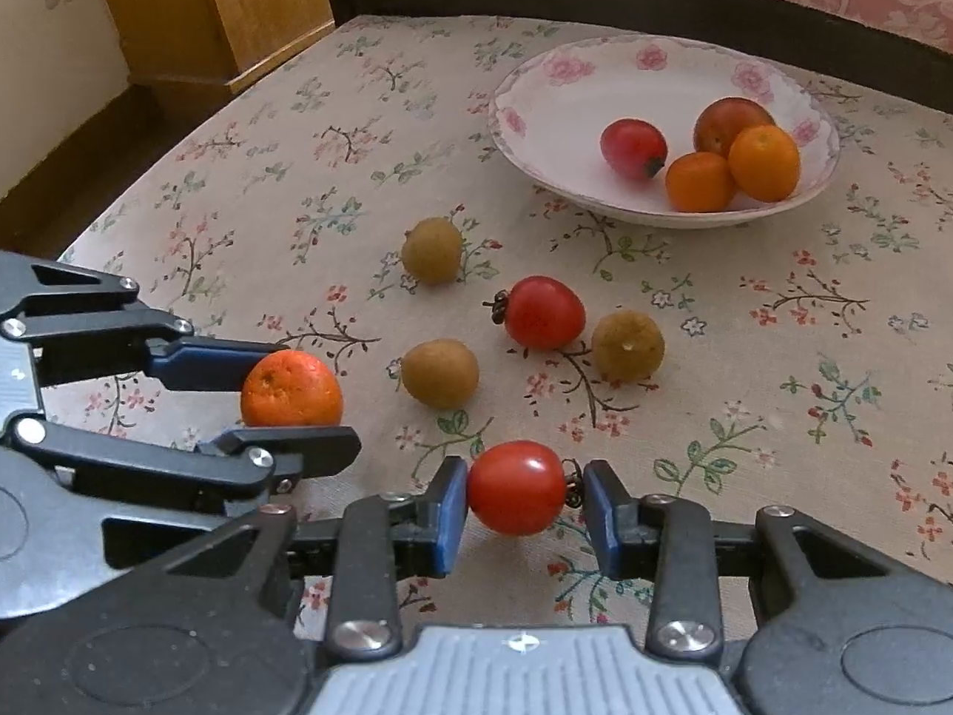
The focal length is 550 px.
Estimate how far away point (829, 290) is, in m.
0.218
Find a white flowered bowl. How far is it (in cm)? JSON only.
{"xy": [552, 108], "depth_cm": 29.4}
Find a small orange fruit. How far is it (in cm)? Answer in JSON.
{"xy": [766, 158], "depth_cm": 20.1}
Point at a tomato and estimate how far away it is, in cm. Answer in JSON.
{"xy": [515, 482], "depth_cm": 13.4}
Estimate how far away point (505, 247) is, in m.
0.250
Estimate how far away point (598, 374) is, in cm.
20.6
